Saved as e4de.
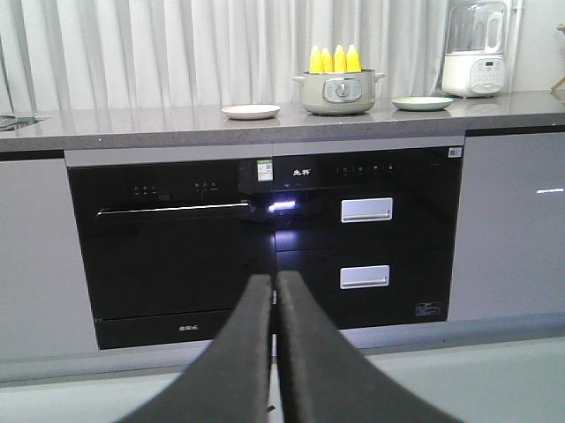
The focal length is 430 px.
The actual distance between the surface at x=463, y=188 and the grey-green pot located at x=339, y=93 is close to 0.49 metres.
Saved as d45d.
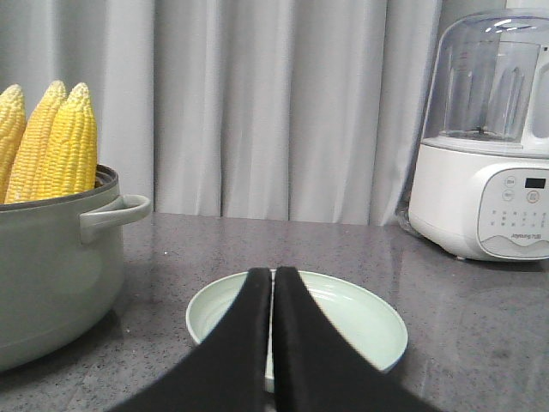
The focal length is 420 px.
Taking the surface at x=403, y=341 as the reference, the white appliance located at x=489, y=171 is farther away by 0.23 metres.
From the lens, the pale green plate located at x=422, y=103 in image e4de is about 1.42 metres away.
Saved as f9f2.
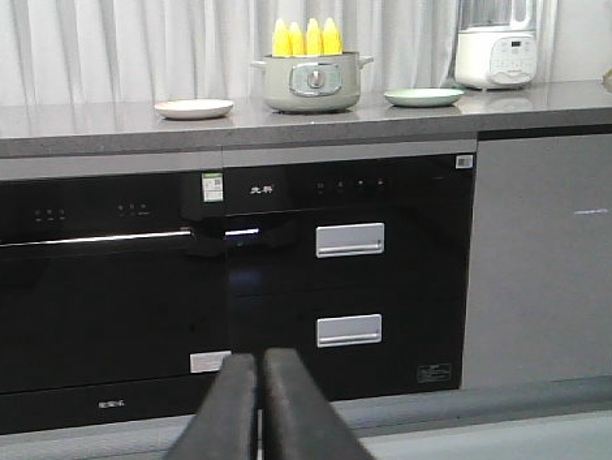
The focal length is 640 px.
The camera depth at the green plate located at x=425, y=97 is 1.60 metres.
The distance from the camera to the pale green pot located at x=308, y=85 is 1.50 metres.
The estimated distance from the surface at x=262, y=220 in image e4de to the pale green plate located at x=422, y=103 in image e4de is 0.64 metres.
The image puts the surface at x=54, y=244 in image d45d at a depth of 0.31 metres.
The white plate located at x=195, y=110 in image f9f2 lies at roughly 1.48 metres from the camera.
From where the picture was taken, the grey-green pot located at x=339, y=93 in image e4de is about 1.35 metres away.
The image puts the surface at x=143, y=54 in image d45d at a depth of 0.73 metres.
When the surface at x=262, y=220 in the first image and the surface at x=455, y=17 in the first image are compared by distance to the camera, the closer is the surface at x=262, y=220 in the first image.
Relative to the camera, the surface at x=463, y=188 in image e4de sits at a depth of 1.38 metres.
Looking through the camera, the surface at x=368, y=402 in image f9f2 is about 1.69 metres away.
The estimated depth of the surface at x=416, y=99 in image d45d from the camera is 0.76 metres.
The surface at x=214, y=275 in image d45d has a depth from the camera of 0.54 metres.
